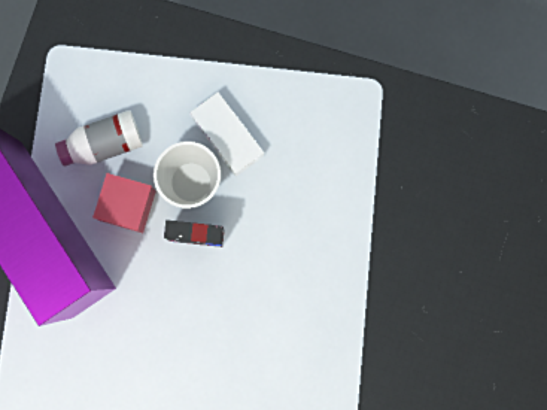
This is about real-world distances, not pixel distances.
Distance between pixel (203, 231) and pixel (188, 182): 107 millimetres
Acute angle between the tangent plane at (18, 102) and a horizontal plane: 0°
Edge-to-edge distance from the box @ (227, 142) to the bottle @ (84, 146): 66 millimetres
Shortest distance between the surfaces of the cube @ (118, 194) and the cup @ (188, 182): 9 millimetres
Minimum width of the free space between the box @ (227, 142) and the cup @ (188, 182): 17 millimetres
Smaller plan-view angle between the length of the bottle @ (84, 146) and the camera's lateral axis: 20°
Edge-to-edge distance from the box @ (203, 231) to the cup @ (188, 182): 16 millimetres
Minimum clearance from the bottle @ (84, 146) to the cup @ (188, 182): 40 millimetres
